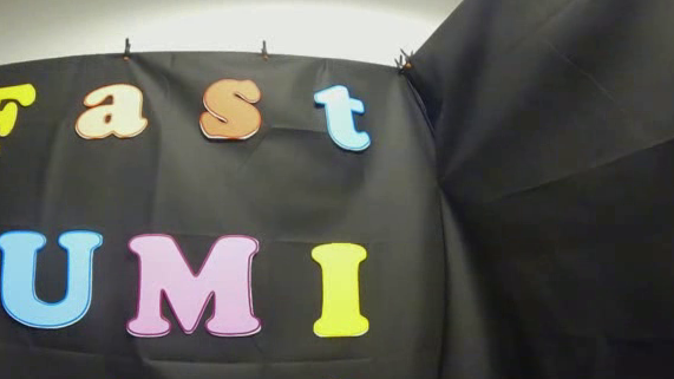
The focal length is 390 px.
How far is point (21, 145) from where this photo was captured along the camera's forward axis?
2.953ft

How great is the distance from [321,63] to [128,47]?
72.1cm

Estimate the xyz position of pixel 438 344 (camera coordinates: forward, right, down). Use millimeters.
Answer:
(1010, 318, 486)

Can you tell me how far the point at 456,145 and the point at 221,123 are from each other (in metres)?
0.755

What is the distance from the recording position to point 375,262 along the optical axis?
42.41 inches

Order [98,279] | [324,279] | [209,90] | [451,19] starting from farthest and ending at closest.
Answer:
[451,19] > [209,90] > [324,279] > [98,279]

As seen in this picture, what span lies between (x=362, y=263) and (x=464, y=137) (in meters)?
0.567

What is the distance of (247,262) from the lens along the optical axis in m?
0.971

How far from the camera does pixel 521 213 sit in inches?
37.29

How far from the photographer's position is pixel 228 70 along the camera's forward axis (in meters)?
1.257

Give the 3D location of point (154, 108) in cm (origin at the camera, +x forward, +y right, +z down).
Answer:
(110.0, -55.7, -31.1)

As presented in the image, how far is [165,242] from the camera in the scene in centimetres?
92.3

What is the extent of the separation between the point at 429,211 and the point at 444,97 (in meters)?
0.480

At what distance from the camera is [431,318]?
1.044 m

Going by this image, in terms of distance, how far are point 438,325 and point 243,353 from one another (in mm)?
561

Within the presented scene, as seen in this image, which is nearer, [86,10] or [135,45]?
[135,45]

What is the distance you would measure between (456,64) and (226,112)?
32.22 inches

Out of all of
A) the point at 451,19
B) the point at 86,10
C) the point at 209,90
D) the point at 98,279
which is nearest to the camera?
the point at 98,279

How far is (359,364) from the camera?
927mm

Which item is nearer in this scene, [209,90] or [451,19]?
[209,90]

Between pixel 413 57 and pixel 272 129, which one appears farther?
pixel 413 57

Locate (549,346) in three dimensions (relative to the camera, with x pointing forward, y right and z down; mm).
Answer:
(748, 538, 385)

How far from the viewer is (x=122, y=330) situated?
78.1 cm
